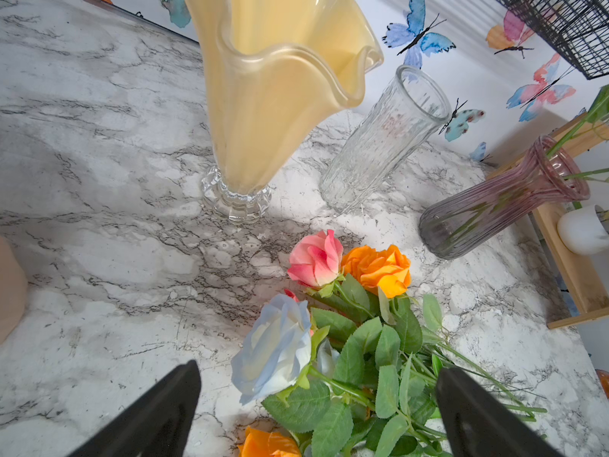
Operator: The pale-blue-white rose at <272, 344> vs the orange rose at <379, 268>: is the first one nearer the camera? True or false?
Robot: true
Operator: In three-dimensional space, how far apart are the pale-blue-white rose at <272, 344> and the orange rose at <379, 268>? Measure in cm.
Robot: 14.5 centimetres
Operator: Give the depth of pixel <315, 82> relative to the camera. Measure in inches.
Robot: 6.3 inches
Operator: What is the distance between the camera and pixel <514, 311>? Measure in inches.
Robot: 19.1 inches
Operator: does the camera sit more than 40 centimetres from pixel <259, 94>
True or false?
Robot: false
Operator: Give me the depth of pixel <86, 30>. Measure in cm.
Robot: 36.6 centimetres
